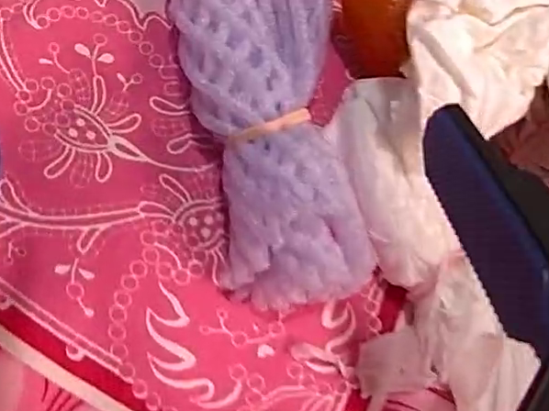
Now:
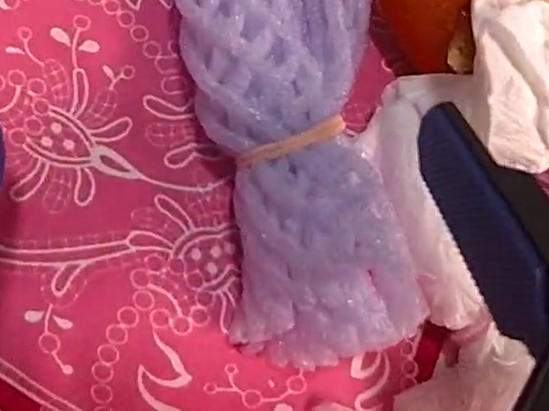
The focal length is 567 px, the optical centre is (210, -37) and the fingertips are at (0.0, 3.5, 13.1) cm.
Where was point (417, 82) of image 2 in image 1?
[370, 83]
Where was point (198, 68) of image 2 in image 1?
[193, 72]
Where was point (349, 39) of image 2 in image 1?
[312, 48]
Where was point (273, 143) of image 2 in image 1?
[251, 127]
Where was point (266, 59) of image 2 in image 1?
[246, 62]
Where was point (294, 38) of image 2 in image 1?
[268, 48]
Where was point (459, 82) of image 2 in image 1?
[403, 82]
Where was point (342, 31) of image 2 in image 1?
[306, 42]
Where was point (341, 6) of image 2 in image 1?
[306, 23]
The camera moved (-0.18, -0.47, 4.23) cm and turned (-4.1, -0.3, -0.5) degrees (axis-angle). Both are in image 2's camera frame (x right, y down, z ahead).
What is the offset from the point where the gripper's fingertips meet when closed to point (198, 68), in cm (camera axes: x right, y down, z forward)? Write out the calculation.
Same point in image 1: (193, 72)
Lens distortion: small
With the camera's turn undone = (193, 72) rotated by (4.1, 0.3, 0.5) degrees = (195, 30)
Parallax in y = 30 - 68 = -38 px
Pixels from centre = 30 - (-37) = 67 px
Depth = (focal length * move down - pixels from centre * move ahead) / parallax = (567 * (-0.47) - 67 * 4.23) / (-38) = (-266.49 - 283.41) / (-38) = -549.9 / (-38) = 14.5 cm
Right of the camera = (x - centre x) * depth / focal length = (198 - 210) * 14.5 / 567 = -0.3 cm
Down from the camera = (y - centre y) * depth / focal length = (68 - (-37)) * 14.5 / 567 = 2.7 cm
Offset = (right, down, depth) - fingertips = (-0.3, 2.7, 14.5) - (0.0, 3.5, 13.1) = (-0.3, -0.8, 1.4) cm
Is that point where the fingertips would close? no
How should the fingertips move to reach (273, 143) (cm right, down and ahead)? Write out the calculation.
Same point in image 1: (251, 127)
Lens distortion: small
With the camera's turn undone = (251, 127) rotated by (4.1, 0.3, 0.5) degrees = (252, 84)
Parallax in y = 84 - 143 = -59 px
Pixels from centre = 84 - (-37) = 121 px
Depth = (focal length * move down - pixels from centre * move ahead) / parallax = (567 * (-0.47) - 121 * 4.23) / (-59) = (-266.49 - 511.83) / (-59) = -778.32 / (-59) = 13.2 cm
Right of the camera ~ 1.5 cm
Down from the camera ~ 4.4 cm
Offset = (right, down, depth) - fingertips = (1.5, 4.4, 13.2) - (0.0, 3.5, 13.1) = (1.5, 0.9, 0.1) cm
Is that point where the fingertips would close? yes
